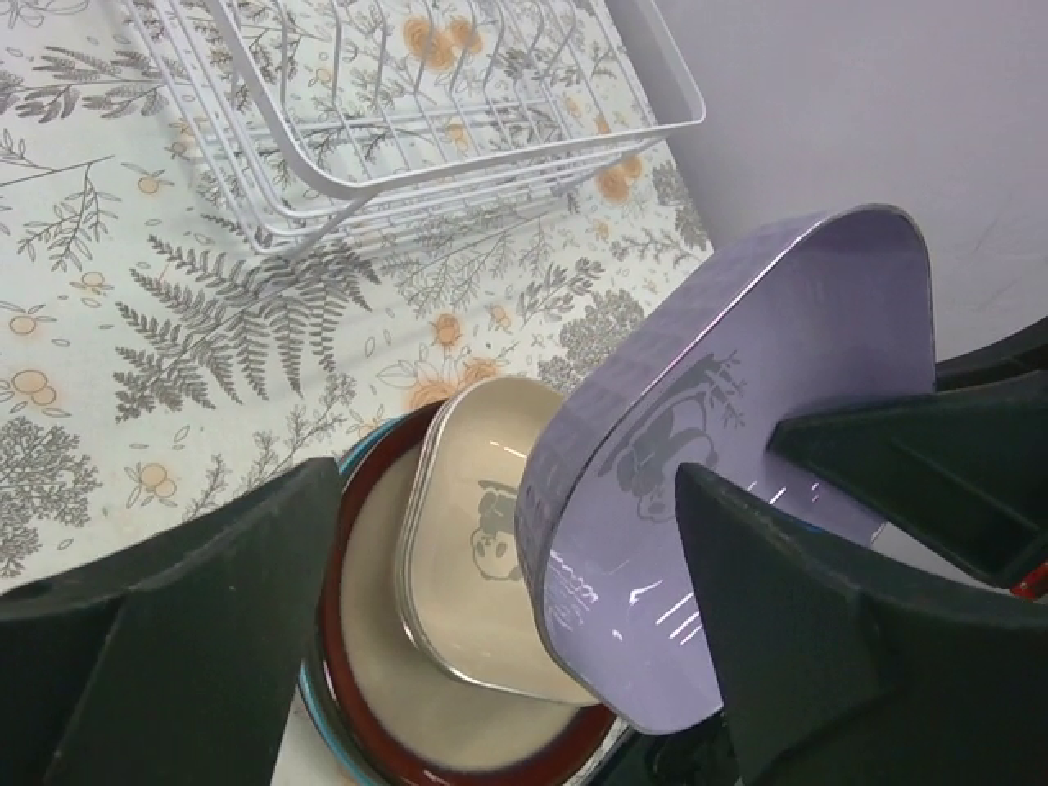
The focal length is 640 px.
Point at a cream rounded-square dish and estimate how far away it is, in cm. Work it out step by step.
Pixel: (464, 601)
Edges: (468, 390), (500, 687)
Size in pixels = sqrt((500 - 468)^2 + (687 - 390)^2) = 299 px
True size: about 13.2 cm
Distance from the camera = focal length * true size / size in pixels = 640 * 13.2 / 299 = 28.3 cm
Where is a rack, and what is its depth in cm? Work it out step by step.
Pixel: (365, 121)
Edges: (184, 127), (683, 127)
Size in pixels = 683 - 184 = 499 px
True size: about 28.3 cm
Distance from the camera = focal length * true size / size in pixels = 640 * 28.3 / 499 = 36.3 cm
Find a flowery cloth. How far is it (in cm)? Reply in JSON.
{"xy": [133, 433], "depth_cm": 27.8}
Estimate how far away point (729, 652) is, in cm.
11.5
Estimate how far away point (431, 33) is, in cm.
43.8
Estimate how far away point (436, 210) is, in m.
0.413
